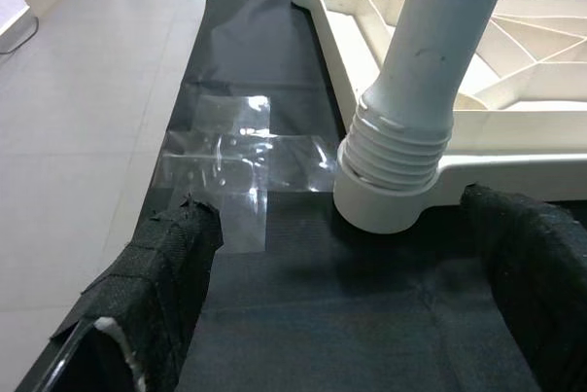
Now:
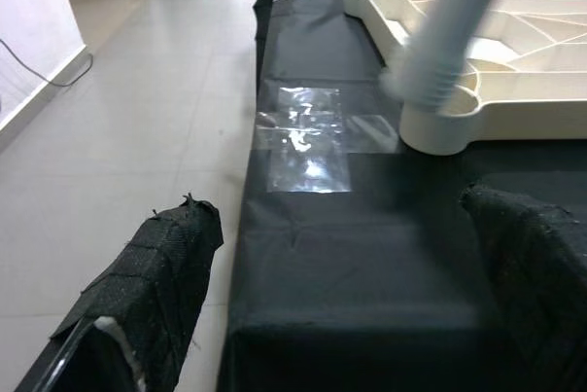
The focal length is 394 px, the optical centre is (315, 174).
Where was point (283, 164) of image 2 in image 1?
hidden
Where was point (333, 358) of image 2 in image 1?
out of view
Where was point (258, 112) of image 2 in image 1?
[169, 131]
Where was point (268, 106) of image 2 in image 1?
[182, 122]
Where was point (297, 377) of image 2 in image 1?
out of view
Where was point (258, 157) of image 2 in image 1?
[156, 198]
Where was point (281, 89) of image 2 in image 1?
[201, 98]
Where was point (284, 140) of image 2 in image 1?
[192, 174]
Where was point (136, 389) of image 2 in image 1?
on the gripper
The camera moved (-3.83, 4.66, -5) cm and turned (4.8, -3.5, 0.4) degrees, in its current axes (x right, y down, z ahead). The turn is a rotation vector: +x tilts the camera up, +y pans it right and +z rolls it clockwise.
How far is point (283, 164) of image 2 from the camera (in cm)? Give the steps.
Same point in image 1: hidden, so can't triangulate
Depth by eye ≈ 27.7 cm
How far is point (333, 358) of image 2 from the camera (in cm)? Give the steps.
Same point in image 1: out of view, so can't triangulate
Depth by eye ≈ 18.1 cm
